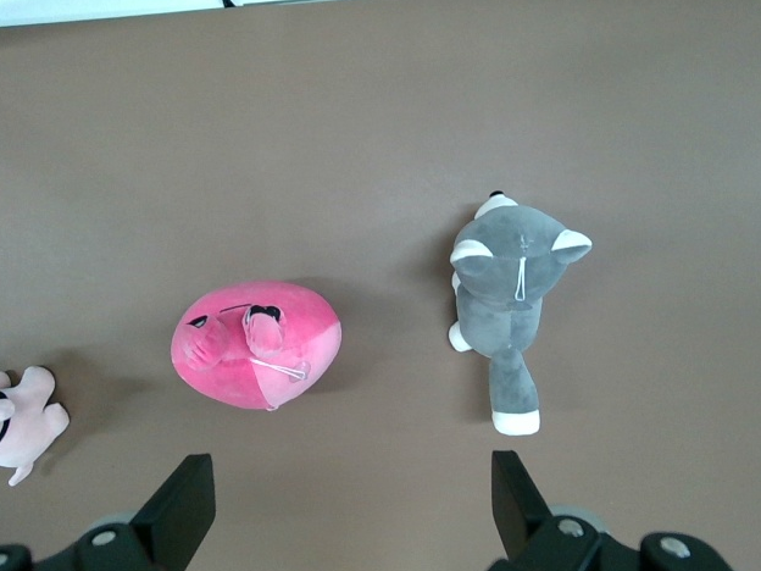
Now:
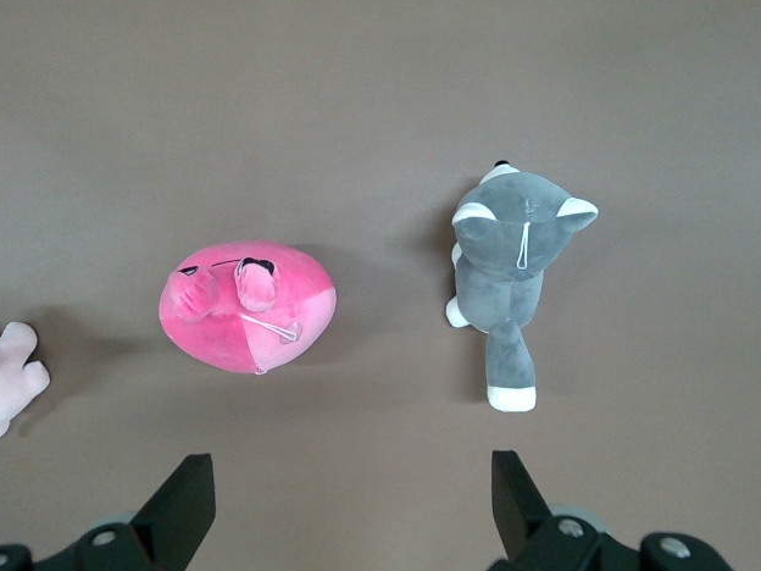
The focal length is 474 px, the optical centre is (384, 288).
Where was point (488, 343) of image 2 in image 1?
[491, 368]
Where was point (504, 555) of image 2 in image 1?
on the gripper
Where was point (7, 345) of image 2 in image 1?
[27, 391]
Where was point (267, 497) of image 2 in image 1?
[284, 522]
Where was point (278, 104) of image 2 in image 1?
[275, 142]
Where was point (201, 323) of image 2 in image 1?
[213, 370]
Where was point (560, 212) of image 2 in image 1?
[555, 246]
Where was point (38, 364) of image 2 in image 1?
[57, 406]
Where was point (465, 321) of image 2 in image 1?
[467, 346]
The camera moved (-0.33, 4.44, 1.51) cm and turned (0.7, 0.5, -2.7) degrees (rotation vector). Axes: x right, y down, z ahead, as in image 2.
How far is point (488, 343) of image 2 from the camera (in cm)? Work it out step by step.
Match in image 1: (491, 368)
Lens distortion: small
Without the rotation = (491, 368) rotated by (-0.7, -0.5, 2.7) degrees = (483, 379)
Shift in y = 379 - 343 = 36 px
Pixels from centre = 379 - 288 = 91 px
Depth = (focal length * move down - pixels from centre * move ahead) / shift = (474 * 4.44 - 91 * 1.51) / 36 = (2104.56 - 137.41) / 36 = 1967.15 / 36 = 54.6 cm
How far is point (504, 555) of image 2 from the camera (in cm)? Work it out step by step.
Match in image 1: it moves with the camera, so can't triangulate
Estimated depth: about 64.0 cm
